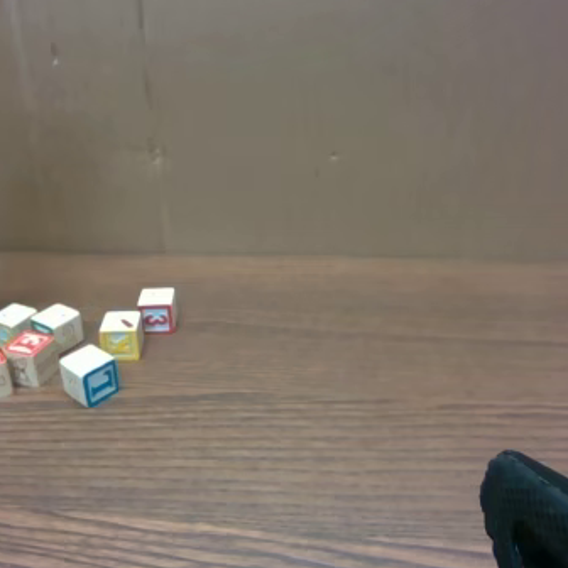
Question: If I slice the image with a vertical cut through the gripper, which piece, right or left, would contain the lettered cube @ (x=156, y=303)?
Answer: Left

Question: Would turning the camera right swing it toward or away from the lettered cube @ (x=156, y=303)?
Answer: Away from

